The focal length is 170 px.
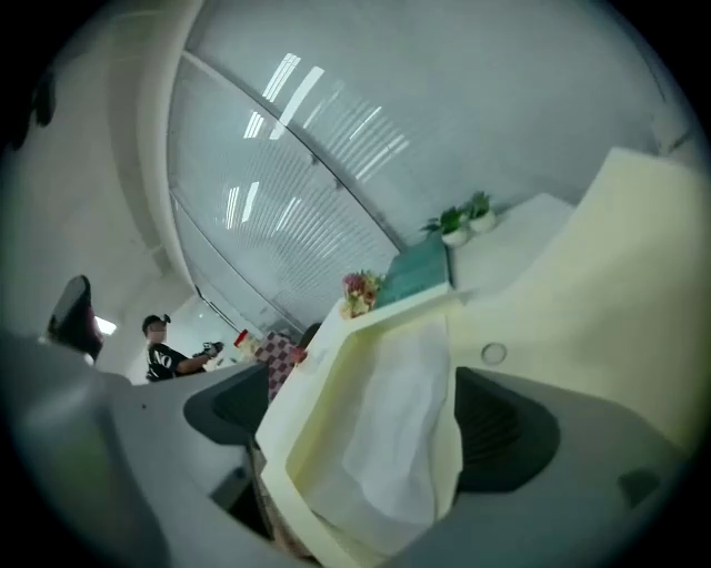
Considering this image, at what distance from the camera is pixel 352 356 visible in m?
0.27

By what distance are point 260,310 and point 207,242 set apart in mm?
714

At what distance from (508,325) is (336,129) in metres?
0.55

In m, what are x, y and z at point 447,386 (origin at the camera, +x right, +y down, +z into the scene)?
(0.096, 0.111, 0.149)

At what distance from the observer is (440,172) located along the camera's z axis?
0.34 metres

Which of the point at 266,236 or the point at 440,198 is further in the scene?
the point at 266,236

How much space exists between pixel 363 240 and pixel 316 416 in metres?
0.49

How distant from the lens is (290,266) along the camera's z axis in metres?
0.80

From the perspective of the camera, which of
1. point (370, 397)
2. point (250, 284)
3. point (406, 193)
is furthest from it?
point (250, 284)

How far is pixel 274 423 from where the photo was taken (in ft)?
0.95

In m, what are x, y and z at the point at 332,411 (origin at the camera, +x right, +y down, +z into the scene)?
(-0.035, 0.188, 0.209)

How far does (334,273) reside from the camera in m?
0.70

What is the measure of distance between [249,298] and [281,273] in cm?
72.4

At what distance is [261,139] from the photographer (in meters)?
0.42

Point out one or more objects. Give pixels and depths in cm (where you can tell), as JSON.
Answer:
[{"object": "broad pale cream tray", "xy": [621, 277]}, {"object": "small green plant", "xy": [456, 219], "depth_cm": 31.4}, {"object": "flat teal book", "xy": [418, 272], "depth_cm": 33.9}, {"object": "small ring", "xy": [494, 353]}]

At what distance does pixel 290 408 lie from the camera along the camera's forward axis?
0.992 feet

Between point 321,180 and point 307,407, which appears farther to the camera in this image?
point 321,180

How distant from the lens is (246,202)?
2.077 feet
